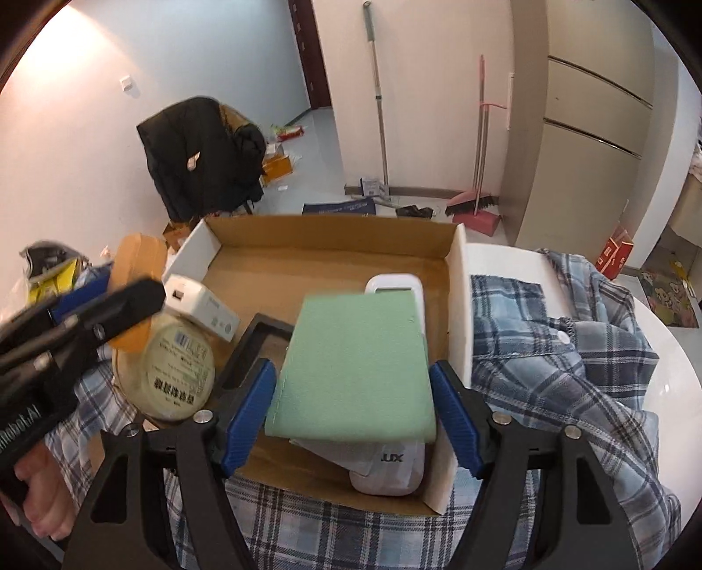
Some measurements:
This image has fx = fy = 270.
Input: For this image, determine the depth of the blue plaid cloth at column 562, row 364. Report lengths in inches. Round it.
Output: 5 inches.
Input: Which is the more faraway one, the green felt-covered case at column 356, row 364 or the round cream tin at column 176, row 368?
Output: The round cream tin.
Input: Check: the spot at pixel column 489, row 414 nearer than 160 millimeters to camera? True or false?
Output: True.
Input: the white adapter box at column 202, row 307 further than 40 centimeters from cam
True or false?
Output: False.
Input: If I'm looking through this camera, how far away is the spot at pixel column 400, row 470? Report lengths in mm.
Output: 118 millimeters.
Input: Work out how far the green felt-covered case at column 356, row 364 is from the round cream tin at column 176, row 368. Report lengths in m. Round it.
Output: 0.11 meters.
